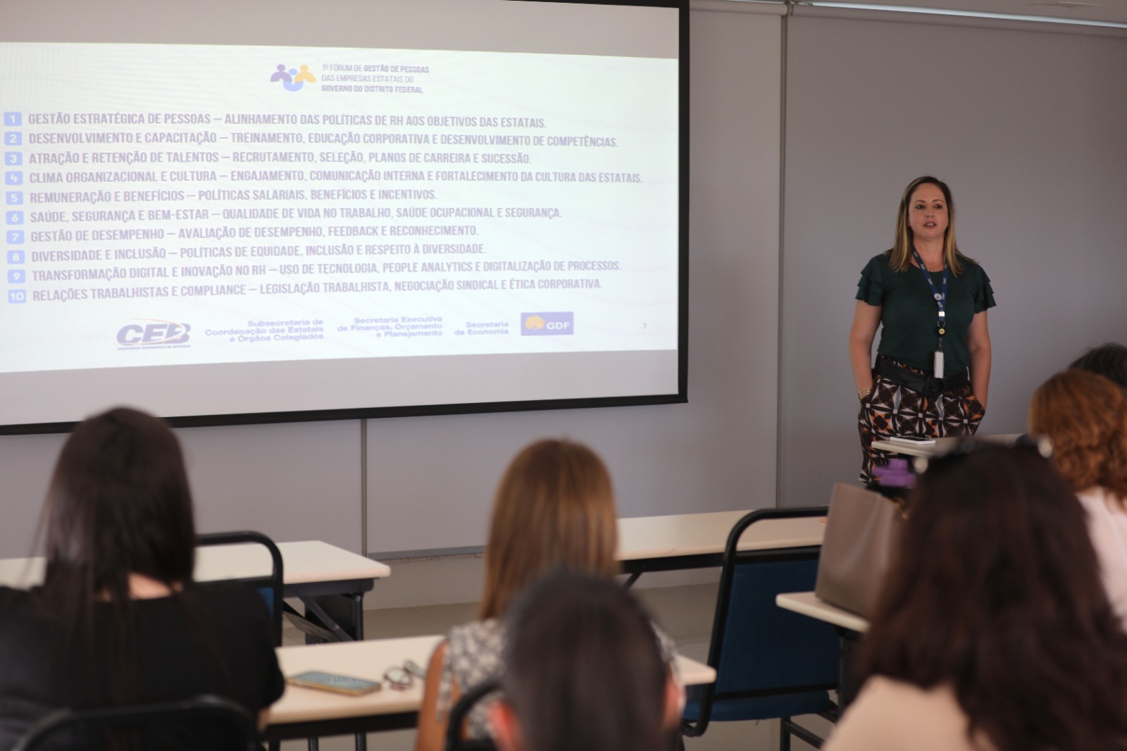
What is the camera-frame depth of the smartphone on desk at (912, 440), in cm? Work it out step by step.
Edges: (889, 440), (935, 442)
Physical span across the line of sight ~ 17.2 cm
Span in the image = sqrt((935 - 889)**2 + (442 - 440)**2) = 46 px
Focal length ~ 1110 px
Depth = focal length * physical span / span in the image = 1110 * 17.2 / 46 = 415.0 cm
